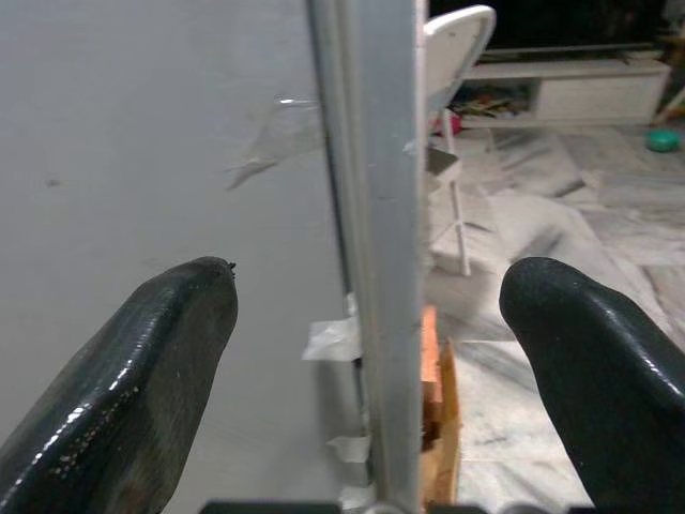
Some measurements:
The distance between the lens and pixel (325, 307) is 26.5 centimetres.
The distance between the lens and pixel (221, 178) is 21.5 centimetres.
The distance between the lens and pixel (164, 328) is 6.7 centimetres.
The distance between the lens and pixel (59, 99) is 19.3 centimetres.
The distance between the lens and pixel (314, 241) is 23.6 centimetres.
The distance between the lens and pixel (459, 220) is 124.3 centimetres.
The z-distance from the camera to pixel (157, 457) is 6.5 centimetres.
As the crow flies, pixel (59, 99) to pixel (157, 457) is 18.9 centimetres.
